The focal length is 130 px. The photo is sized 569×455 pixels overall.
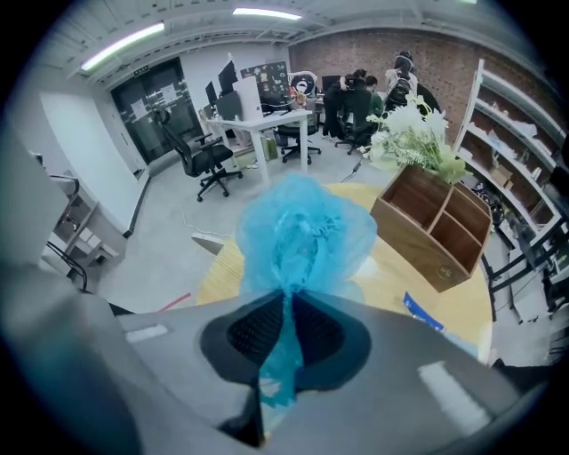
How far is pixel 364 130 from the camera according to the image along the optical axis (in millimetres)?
1642

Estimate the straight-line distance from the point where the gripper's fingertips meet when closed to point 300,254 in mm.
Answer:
33

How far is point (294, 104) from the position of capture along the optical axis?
94.7 cm

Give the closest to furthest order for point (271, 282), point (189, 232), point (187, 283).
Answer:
point (271, 282) < point (187, 283) < point (189, 232)

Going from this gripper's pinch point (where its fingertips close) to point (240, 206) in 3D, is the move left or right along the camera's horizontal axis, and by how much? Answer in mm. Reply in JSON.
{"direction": "left", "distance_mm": 500}

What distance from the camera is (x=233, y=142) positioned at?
1962 millimetres

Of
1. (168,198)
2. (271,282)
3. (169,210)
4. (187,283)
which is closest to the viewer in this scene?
(271,282)

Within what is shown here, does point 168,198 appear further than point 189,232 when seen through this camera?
Yes

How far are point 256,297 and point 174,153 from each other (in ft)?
14.958

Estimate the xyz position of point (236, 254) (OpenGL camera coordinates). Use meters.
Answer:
(-0.097, -0.058, -0.239)

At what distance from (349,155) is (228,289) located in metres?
2.413

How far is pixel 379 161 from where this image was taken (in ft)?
0.787

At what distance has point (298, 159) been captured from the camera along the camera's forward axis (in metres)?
1.953

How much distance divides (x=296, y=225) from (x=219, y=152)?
1642mm

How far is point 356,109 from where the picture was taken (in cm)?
147.1

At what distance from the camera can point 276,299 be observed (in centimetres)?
9.3

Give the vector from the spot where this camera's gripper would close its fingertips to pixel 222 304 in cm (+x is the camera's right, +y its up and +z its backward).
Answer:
(-3.2, 0.5, 3.8)

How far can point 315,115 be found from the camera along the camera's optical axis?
152.8 centimetres

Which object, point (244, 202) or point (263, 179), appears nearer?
point (263, 179)

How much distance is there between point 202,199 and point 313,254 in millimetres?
1833

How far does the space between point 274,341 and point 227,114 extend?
1.662 metres

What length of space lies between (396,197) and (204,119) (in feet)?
10.756

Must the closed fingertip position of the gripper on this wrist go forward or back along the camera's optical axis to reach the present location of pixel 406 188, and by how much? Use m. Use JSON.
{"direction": "forward", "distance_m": 0.113}

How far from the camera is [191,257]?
104.7 centimetres

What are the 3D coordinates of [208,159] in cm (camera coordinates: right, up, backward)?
(-83.6, 68.1, -121.6)

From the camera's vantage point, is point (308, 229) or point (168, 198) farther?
point (168, 198)

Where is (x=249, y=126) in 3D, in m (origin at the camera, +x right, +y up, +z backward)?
(-0.280, 0.711, -0.833)
